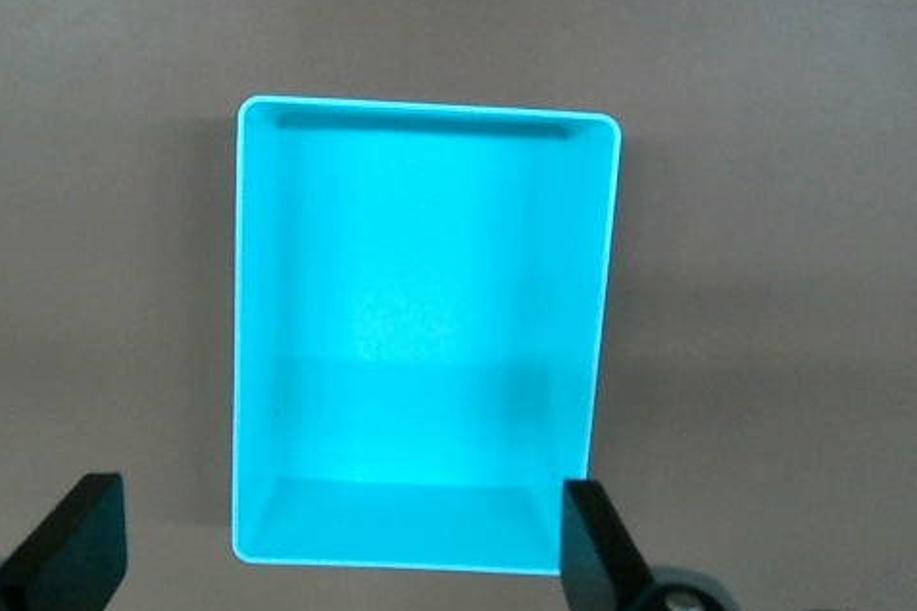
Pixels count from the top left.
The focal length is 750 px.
fingertips to the turquoise bin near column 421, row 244 under 80 centimeters? True or false? true
